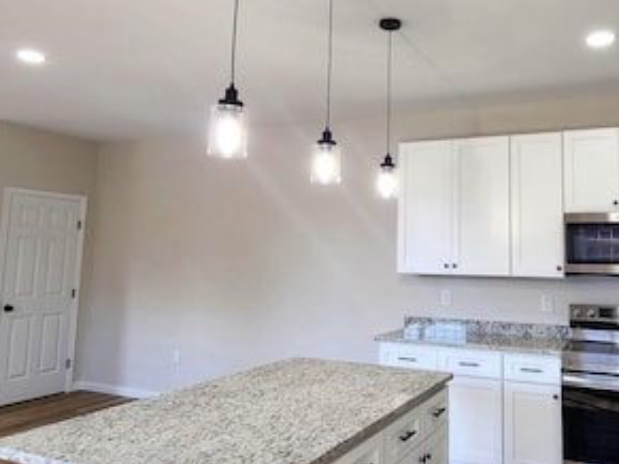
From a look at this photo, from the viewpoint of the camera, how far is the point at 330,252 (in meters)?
5.06

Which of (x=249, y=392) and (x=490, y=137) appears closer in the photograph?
(x=249, y=392)

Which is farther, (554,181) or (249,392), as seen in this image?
(554,181)

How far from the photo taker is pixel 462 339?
3986mm

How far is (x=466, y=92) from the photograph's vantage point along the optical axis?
4.07m

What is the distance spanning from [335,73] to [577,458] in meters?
2.80

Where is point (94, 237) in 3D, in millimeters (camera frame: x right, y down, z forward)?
(-2233, 33, 6611)

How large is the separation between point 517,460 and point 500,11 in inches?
106

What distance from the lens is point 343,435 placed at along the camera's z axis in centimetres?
186

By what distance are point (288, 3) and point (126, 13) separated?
865 mm

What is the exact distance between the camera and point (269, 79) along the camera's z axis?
4027mm

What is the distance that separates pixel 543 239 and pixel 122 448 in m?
2.98

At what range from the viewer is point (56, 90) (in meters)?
4.57

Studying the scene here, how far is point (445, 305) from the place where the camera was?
4476 millimetres

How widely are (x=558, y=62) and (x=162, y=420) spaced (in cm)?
288

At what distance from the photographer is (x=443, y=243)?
4.20m

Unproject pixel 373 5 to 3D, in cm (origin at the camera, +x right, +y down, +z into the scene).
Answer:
(32, -109, 272)

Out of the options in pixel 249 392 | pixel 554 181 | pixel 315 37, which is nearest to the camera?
pixel 249 392

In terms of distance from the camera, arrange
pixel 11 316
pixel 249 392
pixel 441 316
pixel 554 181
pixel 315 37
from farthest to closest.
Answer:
pixel 11 316 → pixel 441 316 → pixel 554 181 → pixel 315 37 → pixel 249 392

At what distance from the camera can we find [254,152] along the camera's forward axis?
5.53m

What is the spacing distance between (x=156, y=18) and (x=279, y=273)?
2.75 meters

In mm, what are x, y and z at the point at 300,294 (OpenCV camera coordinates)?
(-41, 534, 5198)
